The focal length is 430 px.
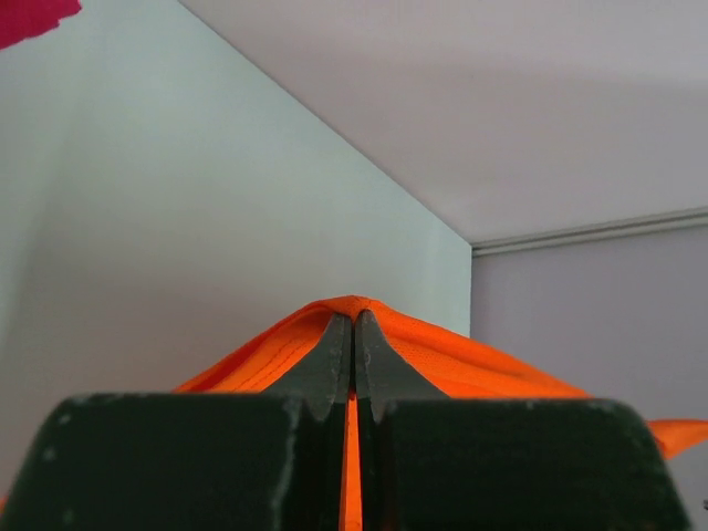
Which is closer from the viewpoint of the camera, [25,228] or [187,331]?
[25,228]

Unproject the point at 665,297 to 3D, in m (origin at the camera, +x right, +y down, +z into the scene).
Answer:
(0.575, 0.052, 0.799)

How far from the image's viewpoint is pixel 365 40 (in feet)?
1.607

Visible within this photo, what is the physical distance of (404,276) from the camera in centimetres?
76.8

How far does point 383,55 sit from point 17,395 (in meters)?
0.487

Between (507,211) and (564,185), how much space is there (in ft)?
0.442

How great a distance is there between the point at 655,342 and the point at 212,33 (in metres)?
0.874

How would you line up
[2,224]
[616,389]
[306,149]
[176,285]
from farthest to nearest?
[616,389] > [306,149] > [176,285] > [2,224]

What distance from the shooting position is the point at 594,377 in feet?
2.732

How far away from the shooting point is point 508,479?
31 millimetres

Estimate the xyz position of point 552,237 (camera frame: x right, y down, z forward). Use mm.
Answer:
(425, -69, 940)

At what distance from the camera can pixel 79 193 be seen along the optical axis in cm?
36.6

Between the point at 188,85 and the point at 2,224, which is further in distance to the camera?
the point at 188,85

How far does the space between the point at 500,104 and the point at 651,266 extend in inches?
19.87

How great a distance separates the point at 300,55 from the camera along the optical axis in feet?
1.715

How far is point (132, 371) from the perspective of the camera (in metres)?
0.386

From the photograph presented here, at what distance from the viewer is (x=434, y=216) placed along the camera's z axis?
0.889 meters
